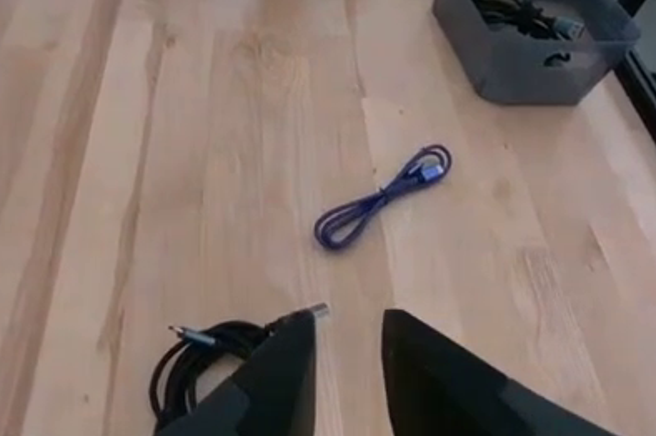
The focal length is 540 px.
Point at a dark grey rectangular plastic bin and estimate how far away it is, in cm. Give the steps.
Location: (515, 70)
Endpoints: (436, 17), (637, 40)
Size in the image = √((637 - 436)² + (40 - 17)²) = 202 px
Actual size ≈ 19.1 cm
Distance from the camera = focal length · actual size / size in the image = 540 · 19.1 / 202 = 51.1 cm
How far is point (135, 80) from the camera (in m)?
0.468
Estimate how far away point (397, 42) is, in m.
0.556
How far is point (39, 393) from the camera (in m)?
0.310
